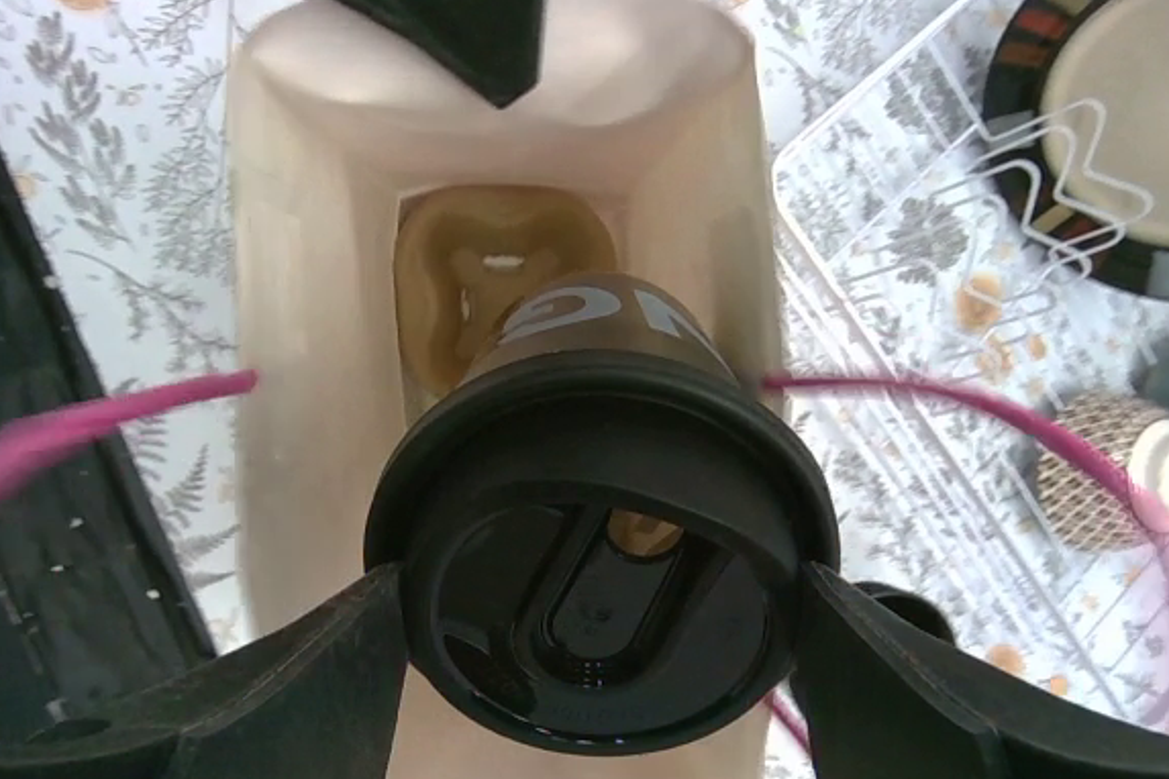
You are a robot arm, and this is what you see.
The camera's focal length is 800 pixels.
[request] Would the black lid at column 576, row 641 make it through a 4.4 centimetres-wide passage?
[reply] No.
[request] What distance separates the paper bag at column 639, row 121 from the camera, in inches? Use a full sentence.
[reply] The distance between the lens and the paper bag at column 639, row 121 is 7.9 inches.
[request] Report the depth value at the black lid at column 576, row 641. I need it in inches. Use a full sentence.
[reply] The black lid at column 576, row 641 appears at a camera distance of 5.8 inches.
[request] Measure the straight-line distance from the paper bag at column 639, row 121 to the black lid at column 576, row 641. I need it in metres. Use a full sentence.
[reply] distance from the paper bag at column 639, row 121 to the black lid at column 576, row 641 is roughly 0.131 metres
